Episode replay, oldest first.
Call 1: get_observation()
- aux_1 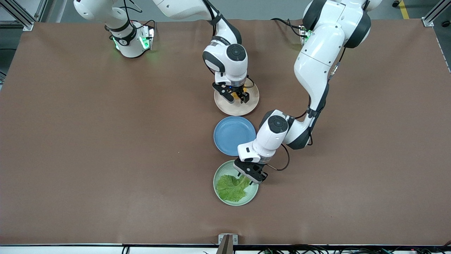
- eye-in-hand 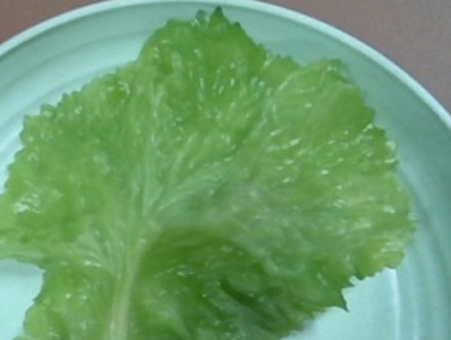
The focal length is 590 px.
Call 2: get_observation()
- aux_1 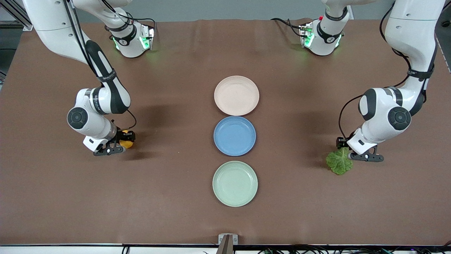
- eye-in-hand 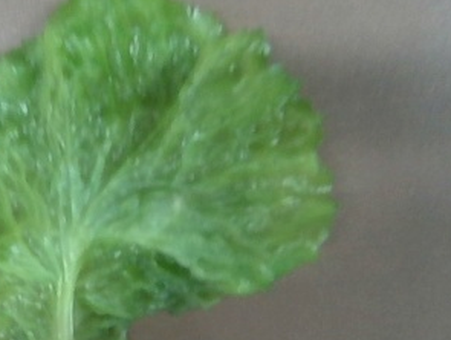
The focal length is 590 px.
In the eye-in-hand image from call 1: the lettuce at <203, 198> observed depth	18cm.
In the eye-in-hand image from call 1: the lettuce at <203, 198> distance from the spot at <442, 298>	8cm.
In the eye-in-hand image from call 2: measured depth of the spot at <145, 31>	19cm.
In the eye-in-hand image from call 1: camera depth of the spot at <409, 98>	20cm.
